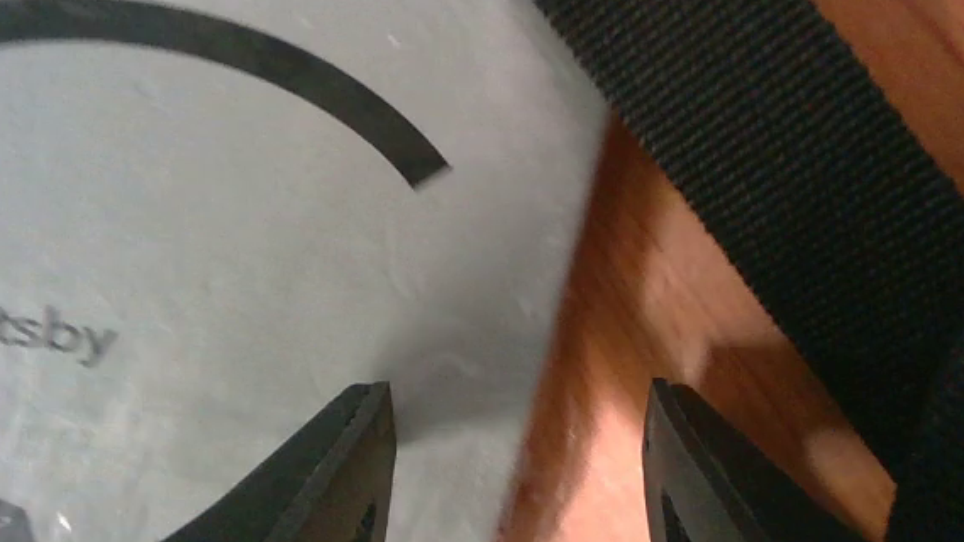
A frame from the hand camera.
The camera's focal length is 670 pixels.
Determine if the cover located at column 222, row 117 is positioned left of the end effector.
Yes.
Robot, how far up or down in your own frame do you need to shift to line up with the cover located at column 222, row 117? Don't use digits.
Four centimetres up.
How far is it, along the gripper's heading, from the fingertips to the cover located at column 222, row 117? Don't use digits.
Two centimetres.
